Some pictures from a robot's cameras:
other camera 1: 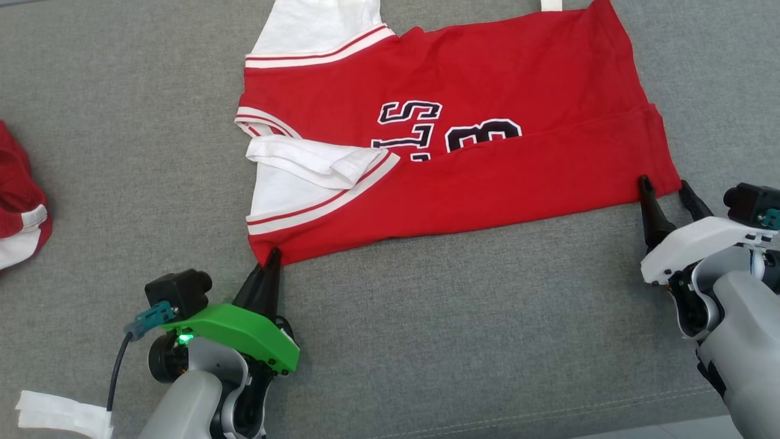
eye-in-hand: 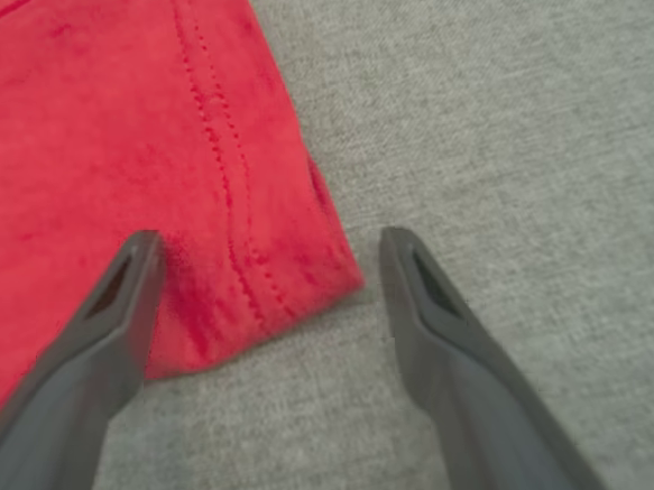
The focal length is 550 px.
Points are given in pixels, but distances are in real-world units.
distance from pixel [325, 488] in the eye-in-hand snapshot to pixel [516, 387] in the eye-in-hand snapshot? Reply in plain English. Roughly 0.033m in a straight line.
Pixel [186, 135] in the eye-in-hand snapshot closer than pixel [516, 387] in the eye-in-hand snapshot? no
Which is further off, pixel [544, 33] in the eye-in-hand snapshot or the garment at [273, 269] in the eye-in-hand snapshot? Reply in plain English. Pixel [544, 33] in the eye-in-hand snapshot is further.
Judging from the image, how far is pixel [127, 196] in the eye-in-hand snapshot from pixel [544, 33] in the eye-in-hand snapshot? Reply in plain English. Just about 0.099m.
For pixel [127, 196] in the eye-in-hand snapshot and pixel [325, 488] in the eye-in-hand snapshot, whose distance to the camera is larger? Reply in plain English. Farther: pixel [127, 196] in the eye-in-hand snapshot
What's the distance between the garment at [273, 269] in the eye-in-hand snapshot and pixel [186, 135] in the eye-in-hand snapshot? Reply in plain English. Looks like 0.036m.
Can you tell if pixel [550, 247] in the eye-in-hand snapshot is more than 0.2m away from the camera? no
